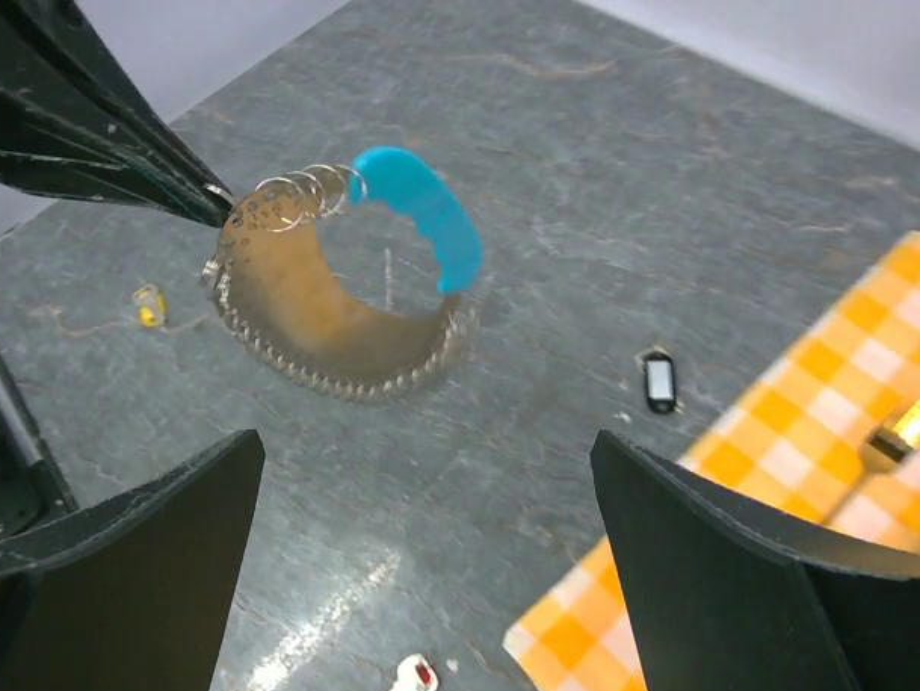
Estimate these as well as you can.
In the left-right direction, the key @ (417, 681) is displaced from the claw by 0.8 cm left.
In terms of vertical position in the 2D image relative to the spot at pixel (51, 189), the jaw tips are further down.
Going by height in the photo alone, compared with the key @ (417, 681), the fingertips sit higher.
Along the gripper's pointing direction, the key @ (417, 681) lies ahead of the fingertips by 0.5 cm.
